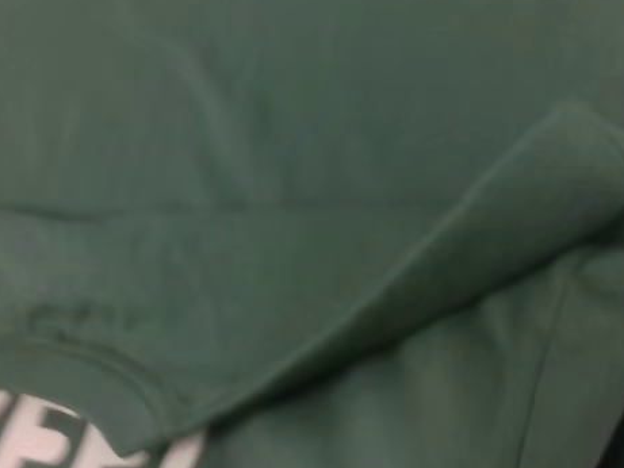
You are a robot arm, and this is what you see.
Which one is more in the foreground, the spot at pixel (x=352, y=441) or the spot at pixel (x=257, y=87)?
Comparing how far the spot at pixel (x=352, y=441) and the spot at pixel (x=257, y=87) are from the camera, the nearer is the spot at pixel (x=352, y=441).

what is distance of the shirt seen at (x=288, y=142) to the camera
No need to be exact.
From the lens, the shirt seen at (x=288, y=142) is about 34 cm away.

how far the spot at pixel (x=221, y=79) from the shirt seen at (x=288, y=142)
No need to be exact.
Straight-line distance, the spot at pixel (x=221, y=79) to the shirt seen at (x=288, y=142): 6 cm.

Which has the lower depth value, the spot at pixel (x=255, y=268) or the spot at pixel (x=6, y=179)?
Looking at the spot at pixel (x=255, y=268) and the spot at pixel (x=6, y=179), the camera sits closer to the spot at pixel (x=255, y=268).

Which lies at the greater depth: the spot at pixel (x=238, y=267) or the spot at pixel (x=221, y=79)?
Of the spot at pixel (x=238, y=267) and the spot at pixel (x=221, y=79), the more remote from the camera is the spot at pixel (x=221, y=79).

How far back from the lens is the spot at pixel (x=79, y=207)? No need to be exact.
Looking through the camera, the spot at pixel (x=79, y=207) is about 37 cm away.

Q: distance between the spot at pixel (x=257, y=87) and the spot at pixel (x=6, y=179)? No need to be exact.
The distance separating the spot at pixel (x=257, y=87) and the spot at pixel (x=6, y=179) is roughly 14 cm.

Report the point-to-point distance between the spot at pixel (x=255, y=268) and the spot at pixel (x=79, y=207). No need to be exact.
Measured in 3D, the distance from the spot at pixel (x=255, y=268) to the spot at pixel (x=79, y=207) is 11 cm.

